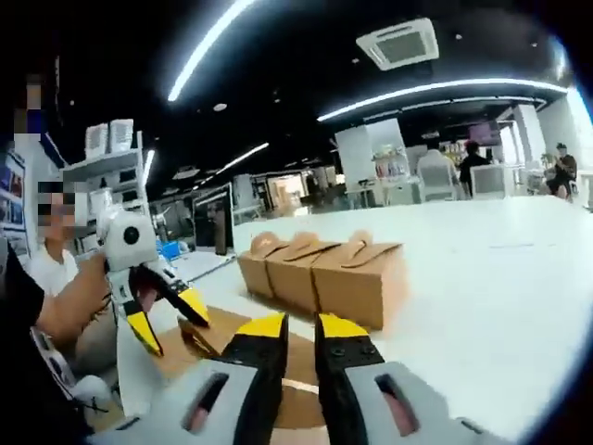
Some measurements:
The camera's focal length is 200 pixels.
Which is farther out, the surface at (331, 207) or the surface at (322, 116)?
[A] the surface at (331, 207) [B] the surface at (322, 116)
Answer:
A
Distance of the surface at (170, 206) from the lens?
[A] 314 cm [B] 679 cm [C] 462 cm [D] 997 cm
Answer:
C
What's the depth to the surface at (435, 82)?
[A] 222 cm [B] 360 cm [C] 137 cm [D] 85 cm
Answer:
A
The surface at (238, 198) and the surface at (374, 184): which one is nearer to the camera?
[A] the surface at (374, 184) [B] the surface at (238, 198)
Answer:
A
